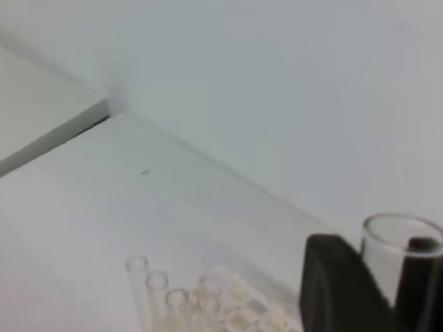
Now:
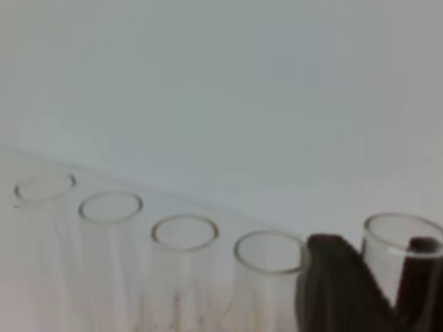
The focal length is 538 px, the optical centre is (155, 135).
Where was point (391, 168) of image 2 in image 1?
[368, 201]
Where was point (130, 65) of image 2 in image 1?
[216, 96]
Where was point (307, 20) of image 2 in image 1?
[321, 103]
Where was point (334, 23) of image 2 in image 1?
[337, 109]
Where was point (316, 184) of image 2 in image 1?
[326, 198]
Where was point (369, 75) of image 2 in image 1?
[357, 144]
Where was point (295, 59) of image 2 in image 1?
[314, 122]
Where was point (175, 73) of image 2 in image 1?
[243, 109]
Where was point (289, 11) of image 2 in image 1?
[311, 94]
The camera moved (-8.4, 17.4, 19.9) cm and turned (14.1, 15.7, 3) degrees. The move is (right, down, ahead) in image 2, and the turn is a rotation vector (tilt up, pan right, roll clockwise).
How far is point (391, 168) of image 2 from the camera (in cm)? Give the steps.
Same point in image 1: (368, 201)
Lens distortion: small
Corrected for the turn = (368, 201) rotated by (-14.1, -15.7, -3) degrees = (224, 326)
Shift in x = 224 − 391 = -167 px
Pixels from centre = 224 − 155 = 69 px
Depth = (focal length × move right − pixels from centre × move ahead) / shift = (538 × (-8.4) − 69 × 19.9) / (-167) = (-4519.2 − 1373.1) / (-167) = -5892.3 / (-167) = 35.3 cm
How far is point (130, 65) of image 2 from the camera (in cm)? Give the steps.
Same point in image 1: (216, 96)
Lens distortion: small
Corrected for the turn = (216, 96) rotated by (-14.1, -15.7, -3) degrees = (68, 231)
Shift in y = 231 − 65 = 166 px
Pixels from centre = 231 − 135 = 96 px
Depth = (focal length × move down − pixels from centre × move ahead) / shift = (538 × 17.4 − 96 × 19.9) / 166 = (9361.2 − 1910.4) / 166 = 7450.8 / 166 = 44.9 cm
